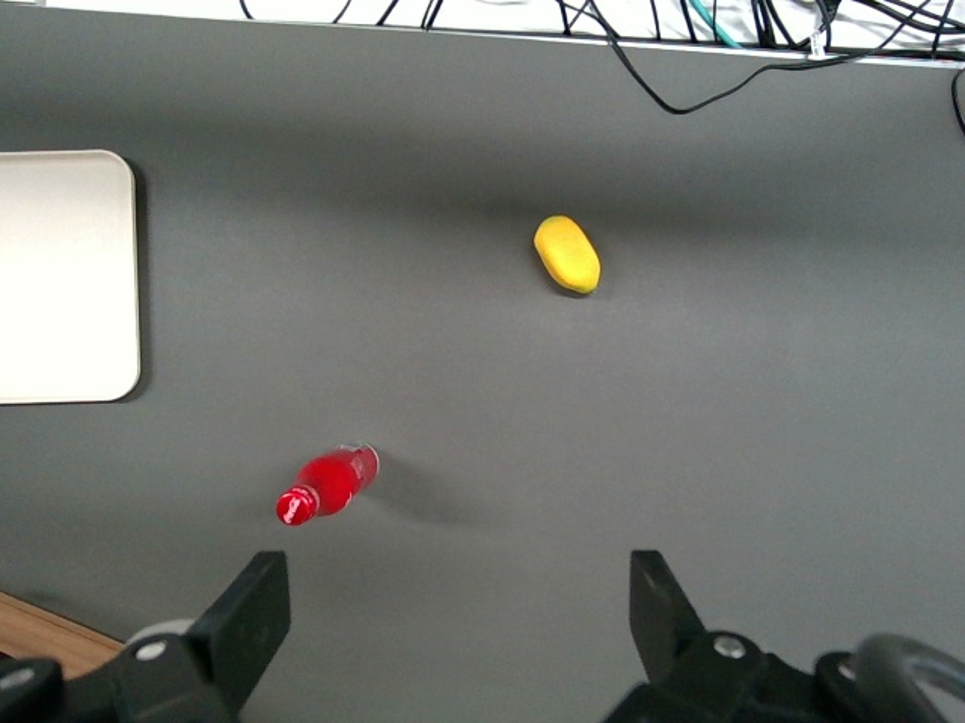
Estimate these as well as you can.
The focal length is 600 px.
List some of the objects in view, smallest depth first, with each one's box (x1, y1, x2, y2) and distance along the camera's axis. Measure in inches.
red bottle: [276, 446, 378, 526]; 20.4 in
yellow mango: [534, 215, 600, 294]; 22.9 in

